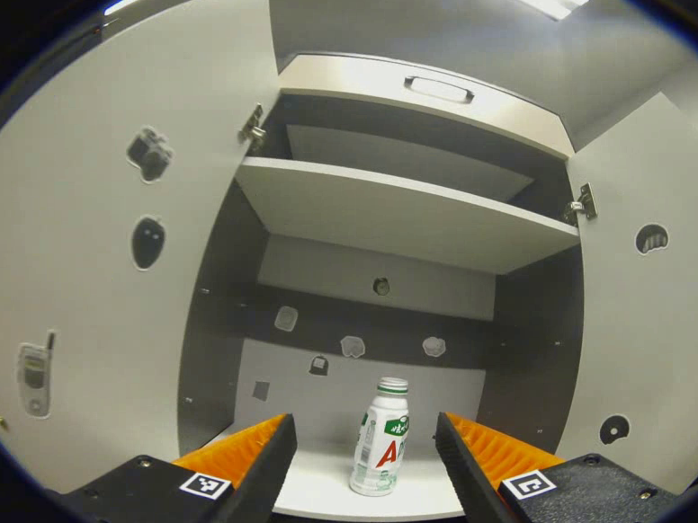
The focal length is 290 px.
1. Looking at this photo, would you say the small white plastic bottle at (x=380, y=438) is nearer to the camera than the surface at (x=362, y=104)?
Yes.
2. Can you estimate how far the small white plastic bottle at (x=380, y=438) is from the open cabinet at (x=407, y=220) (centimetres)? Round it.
33
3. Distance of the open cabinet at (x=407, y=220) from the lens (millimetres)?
397
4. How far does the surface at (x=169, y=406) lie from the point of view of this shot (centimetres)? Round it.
21
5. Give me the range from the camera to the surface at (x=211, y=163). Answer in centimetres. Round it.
25
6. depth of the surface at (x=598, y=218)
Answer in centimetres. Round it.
28
